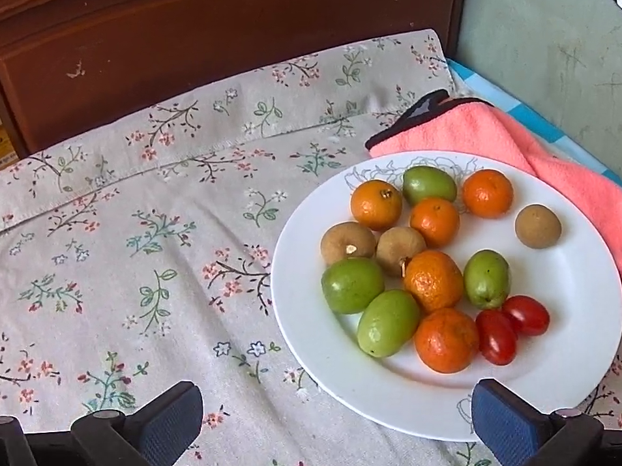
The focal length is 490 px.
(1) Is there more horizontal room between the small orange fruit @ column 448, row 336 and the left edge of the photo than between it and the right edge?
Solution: yes
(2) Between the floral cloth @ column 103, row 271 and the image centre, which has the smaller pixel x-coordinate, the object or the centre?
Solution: the object
